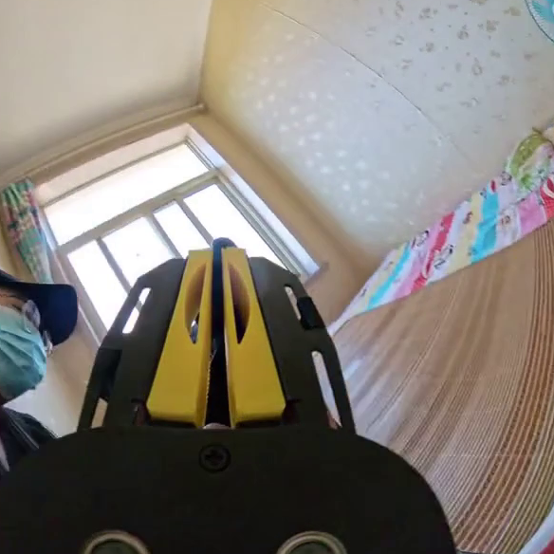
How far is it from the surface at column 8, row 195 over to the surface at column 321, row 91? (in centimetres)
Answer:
274.5 centimetres
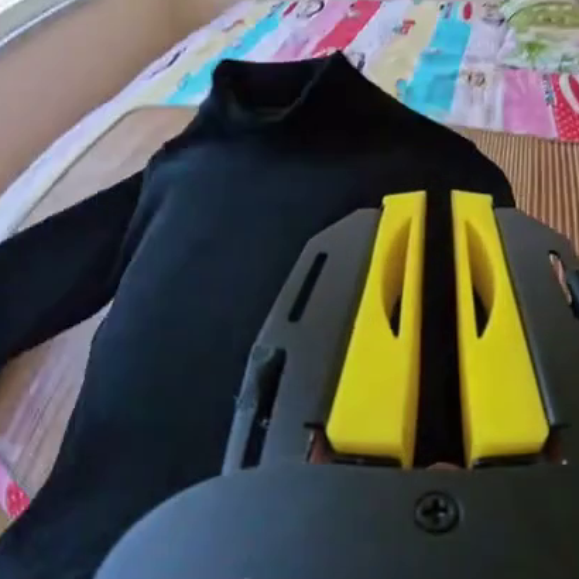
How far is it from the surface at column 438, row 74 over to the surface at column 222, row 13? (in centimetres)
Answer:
126.1 centimetres
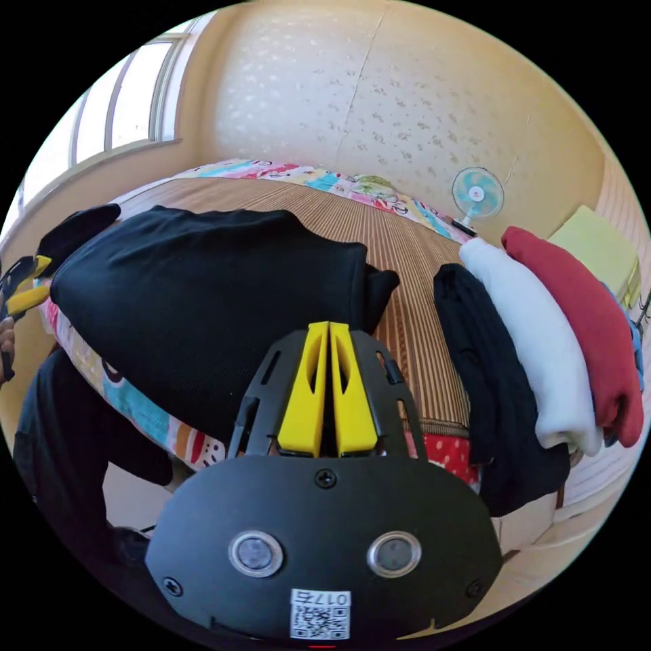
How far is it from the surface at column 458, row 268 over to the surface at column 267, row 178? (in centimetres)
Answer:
96.3 centimetres
